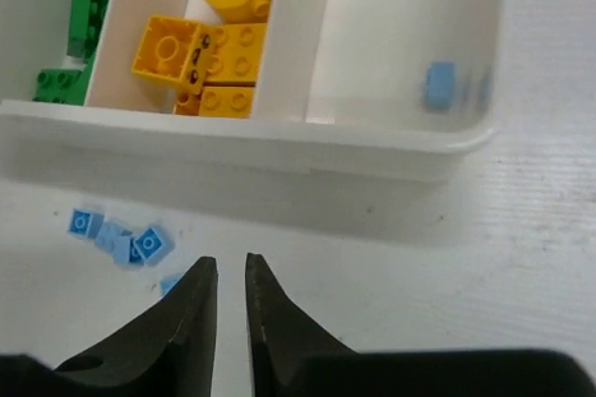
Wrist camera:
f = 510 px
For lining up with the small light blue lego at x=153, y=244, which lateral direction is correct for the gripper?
Left
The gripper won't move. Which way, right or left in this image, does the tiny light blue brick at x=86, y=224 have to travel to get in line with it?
Right
